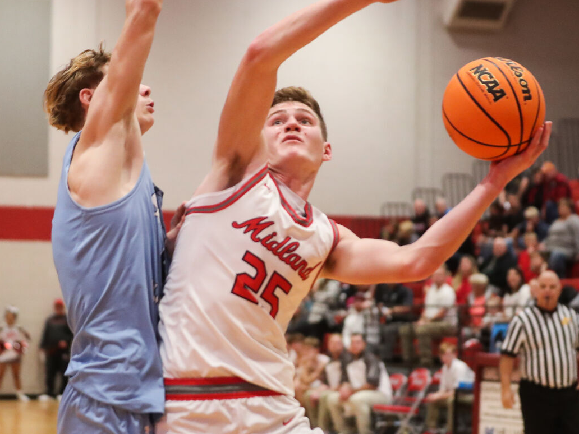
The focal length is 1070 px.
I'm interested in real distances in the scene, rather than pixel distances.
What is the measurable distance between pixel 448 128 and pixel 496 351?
34.1 feet

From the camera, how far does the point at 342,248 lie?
10.4ft

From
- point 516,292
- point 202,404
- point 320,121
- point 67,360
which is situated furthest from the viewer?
point 67,360

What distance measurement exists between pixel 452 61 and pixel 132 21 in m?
20.3

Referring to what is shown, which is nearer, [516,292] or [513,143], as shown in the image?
[513,143]

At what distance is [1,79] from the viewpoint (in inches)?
807

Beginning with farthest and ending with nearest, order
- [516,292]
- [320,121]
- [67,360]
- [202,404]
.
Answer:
[67,360]
[516,292]
[320,121]
[202,404]

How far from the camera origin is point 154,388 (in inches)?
110

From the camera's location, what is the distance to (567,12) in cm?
2313

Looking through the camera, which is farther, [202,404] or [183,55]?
[183,55]

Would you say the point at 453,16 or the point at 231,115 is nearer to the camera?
the point at 231,115

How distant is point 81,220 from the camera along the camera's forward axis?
291 cm

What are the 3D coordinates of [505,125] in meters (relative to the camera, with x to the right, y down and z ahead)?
(0.62, -0.26, 3.08)

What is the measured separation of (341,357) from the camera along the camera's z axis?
1347 centimetres

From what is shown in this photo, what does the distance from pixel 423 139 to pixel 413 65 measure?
1559 mm

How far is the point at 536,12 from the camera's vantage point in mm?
22889

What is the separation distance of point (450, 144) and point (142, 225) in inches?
798

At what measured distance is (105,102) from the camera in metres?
2.89

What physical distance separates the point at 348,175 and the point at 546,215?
5055mm

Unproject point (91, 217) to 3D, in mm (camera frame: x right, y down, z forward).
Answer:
(-533, 3, 2893)

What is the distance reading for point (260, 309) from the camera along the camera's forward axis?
114 inches

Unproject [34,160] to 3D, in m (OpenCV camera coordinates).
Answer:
(-4.87, -1.08, 20.57)

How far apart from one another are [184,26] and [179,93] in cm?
133
